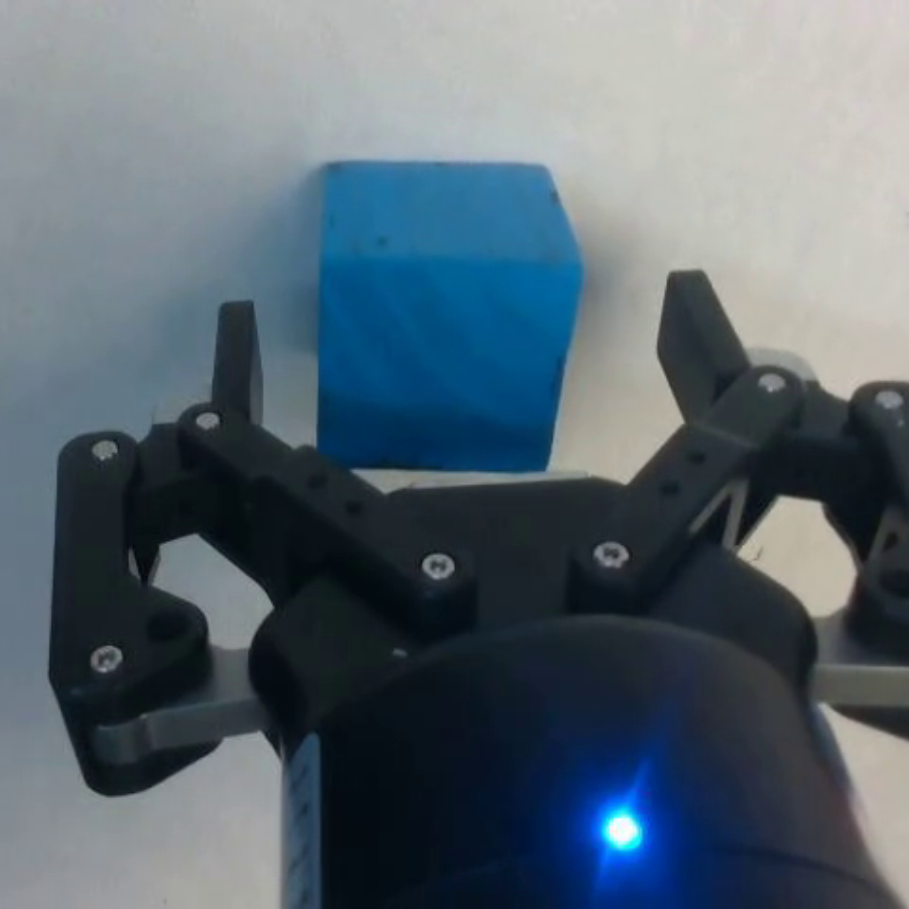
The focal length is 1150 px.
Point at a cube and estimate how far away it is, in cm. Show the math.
Pixel: (449, 313)
Endpoints: (318, 313), (575, 319)
Span in pixels = √((575 − 318)² + (319 − 313)²) = 257 px
Real span ≈ 4.9 cm
Distance from the camera = focal length × real span ÷ span in pixels = 1150 × 4.9 ÷ 257 = 21.9 cm
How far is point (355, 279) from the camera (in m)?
0.217
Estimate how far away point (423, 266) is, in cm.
21.5
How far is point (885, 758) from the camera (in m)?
0.363
